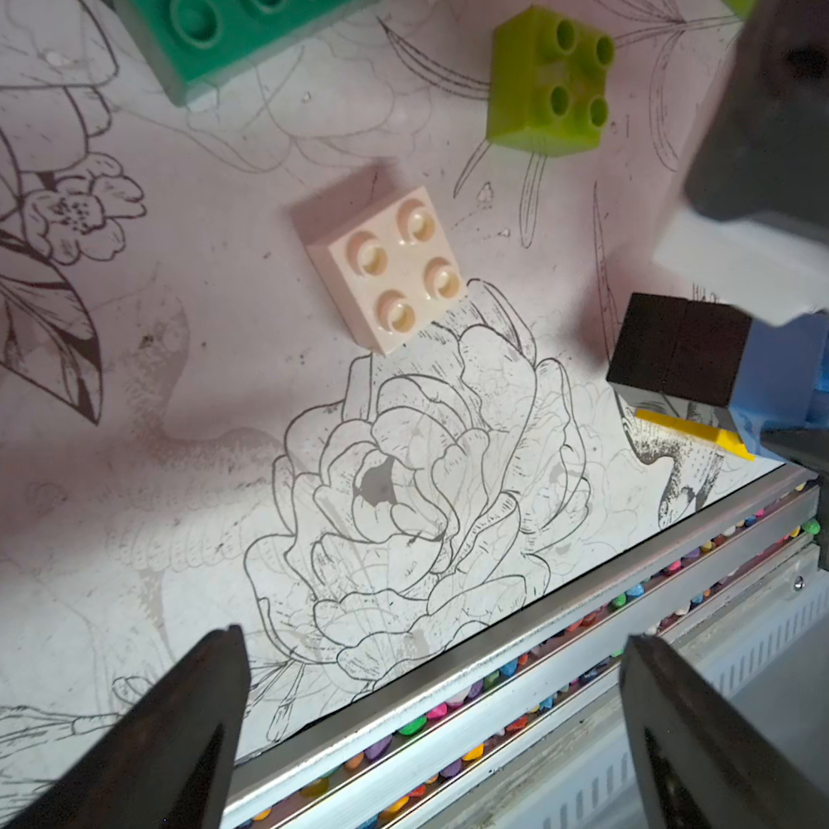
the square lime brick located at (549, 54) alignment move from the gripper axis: 0.031 metres right, 0.100 metres up
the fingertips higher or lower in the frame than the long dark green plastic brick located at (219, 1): lower
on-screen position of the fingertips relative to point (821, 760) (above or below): above
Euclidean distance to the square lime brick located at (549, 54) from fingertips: 0.148 metres
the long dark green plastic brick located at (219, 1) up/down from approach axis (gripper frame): 0.105 metres up
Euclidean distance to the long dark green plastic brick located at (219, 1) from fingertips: 0.129 metres
